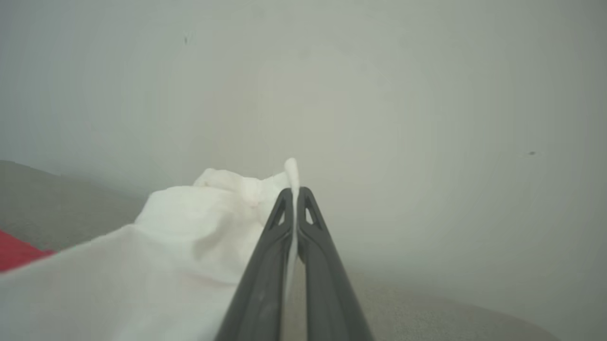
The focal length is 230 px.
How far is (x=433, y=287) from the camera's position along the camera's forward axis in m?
0.458

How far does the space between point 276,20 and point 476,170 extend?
1.311 ft

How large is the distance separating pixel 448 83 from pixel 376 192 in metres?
0.201

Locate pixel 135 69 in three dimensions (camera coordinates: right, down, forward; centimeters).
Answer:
(-32.3, -22.7, 43.4)

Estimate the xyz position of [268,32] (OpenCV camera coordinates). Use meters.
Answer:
(-0.058, -0.251, 0.372)

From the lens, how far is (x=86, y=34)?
0.428m

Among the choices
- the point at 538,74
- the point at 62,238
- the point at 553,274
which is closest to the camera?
the point at 62,238

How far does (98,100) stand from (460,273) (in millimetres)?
804

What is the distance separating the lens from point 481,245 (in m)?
0.409

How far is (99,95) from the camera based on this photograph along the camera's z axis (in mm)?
466

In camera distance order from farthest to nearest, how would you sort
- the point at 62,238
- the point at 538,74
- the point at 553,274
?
the point at 553,274 → the point at 538,74 → the point at 62,238

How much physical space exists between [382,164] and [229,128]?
287 mm

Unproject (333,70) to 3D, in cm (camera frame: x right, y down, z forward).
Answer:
(4.6, -18.8, 37.0)

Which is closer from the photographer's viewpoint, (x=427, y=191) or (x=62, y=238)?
(x=62, y=238)

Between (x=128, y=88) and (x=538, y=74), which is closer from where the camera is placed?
(x=538, y=74)

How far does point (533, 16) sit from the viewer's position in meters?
0.285

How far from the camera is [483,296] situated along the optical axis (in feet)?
1.445

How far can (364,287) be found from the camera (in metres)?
0.293

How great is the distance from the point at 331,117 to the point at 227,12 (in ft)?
0.794

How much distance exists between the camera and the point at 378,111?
375 mm

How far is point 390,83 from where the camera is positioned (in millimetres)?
358

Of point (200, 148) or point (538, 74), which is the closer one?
point (538, 74)

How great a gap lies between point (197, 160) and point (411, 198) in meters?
0.420
